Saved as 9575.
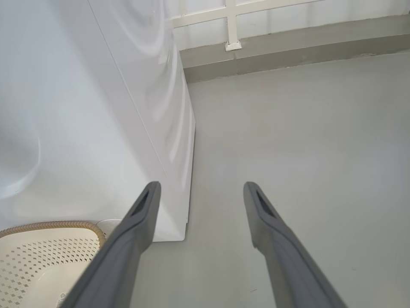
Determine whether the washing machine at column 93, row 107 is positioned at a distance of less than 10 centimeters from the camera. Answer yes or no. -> no
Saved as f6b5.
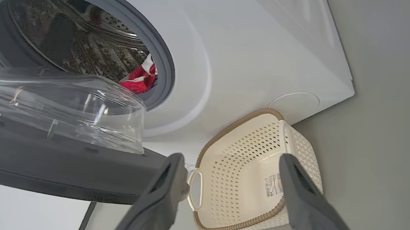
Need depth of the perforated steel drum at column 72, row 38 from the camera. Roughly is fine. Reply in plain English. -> The camera is separated from the perforated steel drum at column 72, row 38 by 63 centimeters.
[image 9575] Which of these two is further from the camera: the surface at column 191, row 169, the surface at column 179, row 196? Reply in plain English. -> Out of the surface at column 191, row 169 and the surface at column 179, row 196, the one further from the camera is the surface at column 191, row 169.
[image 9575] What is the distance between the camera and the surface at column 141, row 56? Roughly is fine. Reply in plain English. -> In camera coordinates, the surface at column 141, row 56 has a depth of 28 centimeters.
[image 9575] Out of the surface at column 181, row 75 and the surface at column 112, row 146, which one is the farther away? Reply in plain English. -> Depth comparison of the surface at column 181, row 75 and the surface at column 112, row 146: the farther is the surface at column 181, row 75.
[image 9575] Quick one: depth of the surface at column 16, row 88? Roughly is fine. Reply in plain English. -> The camera sees the surface at column 16, row 88 at a depth of 19 centimeters.
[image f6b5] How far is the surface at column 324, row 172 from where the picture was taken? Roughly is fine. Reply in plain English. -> The depth at the surface at column 324, row 172 is 45 centimeters.
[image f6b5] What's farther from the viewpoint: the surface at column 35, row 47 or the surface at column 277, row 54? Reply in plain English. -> Of the surface at column 35, row 47 and the surface at column 277, row 54, the one with the larger depth is the surface at column 35, row 47.
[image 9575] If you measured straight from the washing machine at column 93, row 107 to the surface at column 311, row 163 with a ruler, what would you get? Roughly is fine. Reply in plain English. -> Taking depth into account, the washing machine at column 93, row 107 and the surface at column 311, row 163 are 48 centimeters apart.
